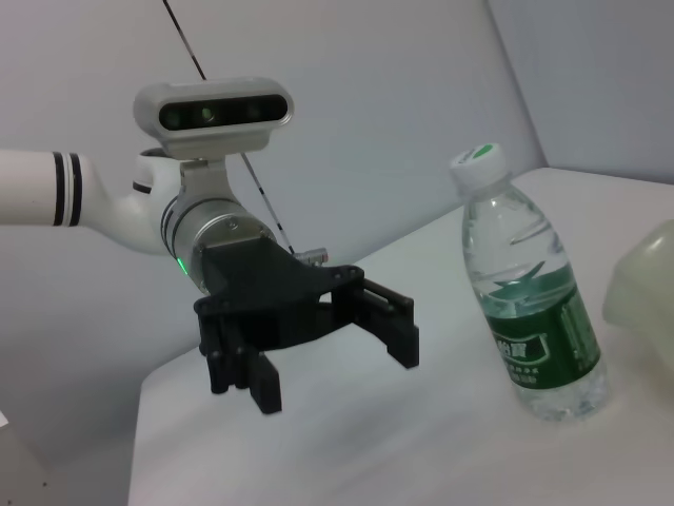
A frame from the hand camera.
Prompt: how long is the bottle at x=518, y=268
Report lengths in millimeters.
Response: 178mm

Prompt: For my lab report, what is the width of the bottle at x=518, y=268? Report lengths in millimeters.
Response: 57mm

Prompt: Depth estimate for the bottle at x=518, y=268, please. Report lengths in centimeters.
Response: 37cm

